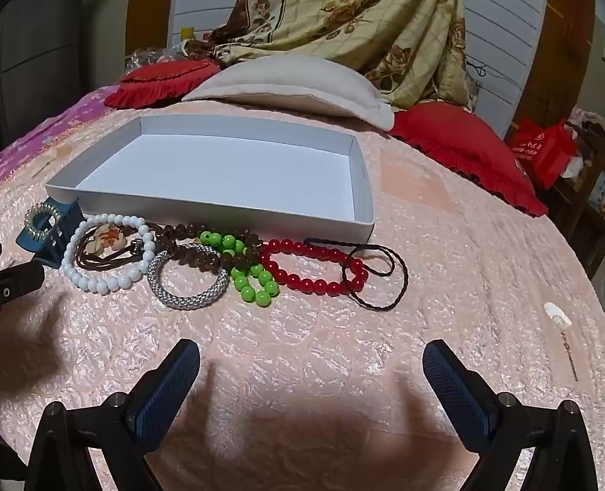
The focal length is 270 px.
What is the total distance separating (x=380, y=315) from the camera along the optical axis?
0.169m

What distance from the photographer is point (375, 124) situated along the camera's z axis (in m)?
0.421

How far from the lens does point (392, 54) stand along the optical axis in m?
0.760

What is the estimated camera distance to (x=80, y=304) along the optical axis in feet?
0.442

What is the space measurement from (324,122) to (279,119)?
8.5 cm

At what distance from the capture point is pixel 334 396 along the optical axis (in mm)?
125

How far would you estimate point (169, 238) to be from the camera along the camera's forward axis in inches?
7.39

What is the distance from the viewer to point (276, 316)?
6.23 inches

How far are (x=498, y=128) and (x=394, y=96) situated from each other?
587mm

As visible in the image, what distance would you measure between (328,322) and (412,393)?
0.069 m

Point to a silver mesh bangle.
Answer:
(188, 295)

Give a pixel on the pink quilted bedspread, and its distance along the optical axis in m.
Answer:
[456,262], 0.225 m

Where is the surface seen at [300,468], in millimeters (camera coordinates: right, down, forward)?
(-1, 104, 93)

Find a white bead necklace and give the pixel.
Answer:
(106, 282)

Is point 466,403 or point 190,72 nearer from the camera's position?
point 466,403

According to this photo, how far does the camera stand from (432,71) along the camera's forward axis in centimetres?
77.2

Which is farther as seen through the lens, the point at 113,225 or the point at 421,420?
the point at 113,225

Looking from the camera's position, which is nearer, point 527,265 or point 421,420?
point 421,420

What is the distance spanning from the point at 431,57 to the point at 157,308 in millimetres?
1117

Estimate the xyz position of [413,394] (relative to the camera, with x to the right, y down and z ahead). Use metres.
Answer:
(0.066, 0.086, 0.129)
